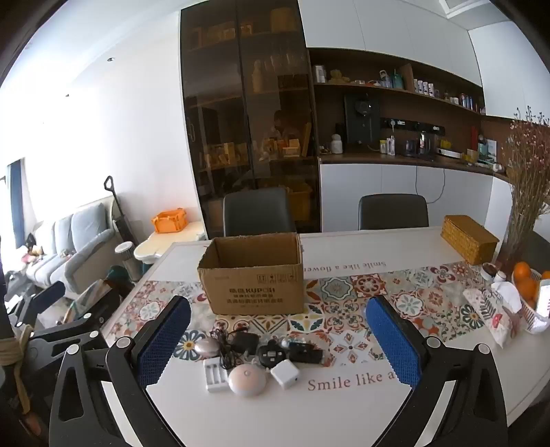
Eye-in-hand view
How far is the round black plug at (271, 354) from the round pale pink light at (246, 380)? Answer in cm. No need to be exact. Reply in plain English.
7 centimeters or so.
Could you estimate how far the open cardboard box at (253, 275) is from the camera? Answer in cm. No need to be exact. Reply in plain English.
Roughly 43 centimeters.
What's the camera depth reading for the white battery charger at (215, 375)? Answer in cm. No need to be exact. Reply in plain English.
Its depth is about 34 centimeters.
what is distance of the white table at (344, 406) to the camera
Answer in cm. No need to be exact. Reply in plain English.
Depth: 27 centimeters.
distance from camera to the white square adapter at (284, 373)? Answer in cm. No need to be exact. Reply in plain English.
32 centimeters.
Find the distance between the point at (302, 164) and the camera. Answer in cm. No need to be exact. Reply in plain English.
Somewhere near 134 centimeters.
checking depth order, the round pale pink light at (246, 380) or the round black plug at (271, 354) nearer the camera? Reply in plain English.
The round pale pink light, it seems.
Find the distance between the point at (379, 67) and the camera. Answer in cm. No need to be exact. Reply in plain English.
The depth is 110 centimeters.
